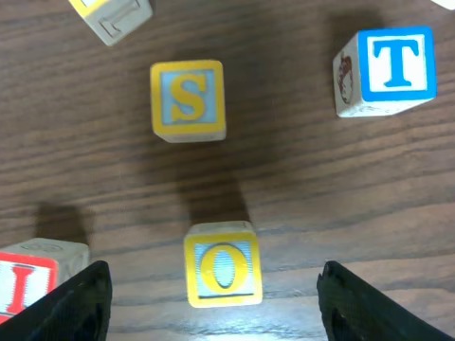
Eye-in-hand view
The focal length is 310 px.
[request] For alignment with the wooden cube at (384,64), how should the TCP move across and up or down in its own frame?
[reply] right: 70 mm; up: 56 mm
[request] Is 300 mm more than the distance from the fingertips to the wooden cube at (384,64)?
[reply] yes
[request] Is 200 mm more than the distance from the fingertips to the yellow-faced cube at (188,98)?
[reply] yes
